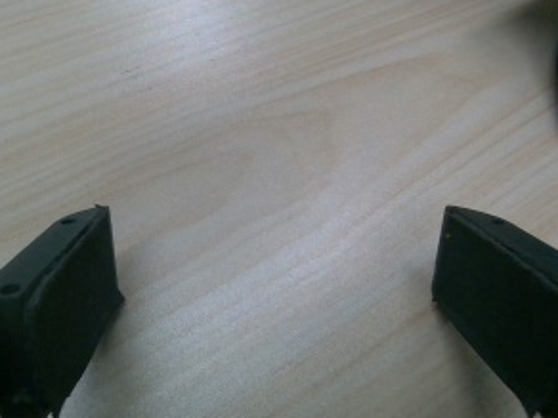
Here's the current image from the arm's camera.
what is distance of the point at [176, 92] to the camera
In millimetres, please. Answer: 153 millimetres or so.
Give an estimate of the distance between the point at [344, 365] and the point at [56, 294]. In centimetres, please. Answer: Around 8.1 centimetres.
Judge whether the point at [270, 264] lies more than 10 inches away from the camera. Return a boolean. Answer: false
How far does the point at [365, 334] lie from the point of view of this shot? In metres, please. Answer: 0.120 metres from the camera.
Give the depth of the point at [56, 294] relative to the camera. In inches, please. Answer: 2.5 inches from the camera.
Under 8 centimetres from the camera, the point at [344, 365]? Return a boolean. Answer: false
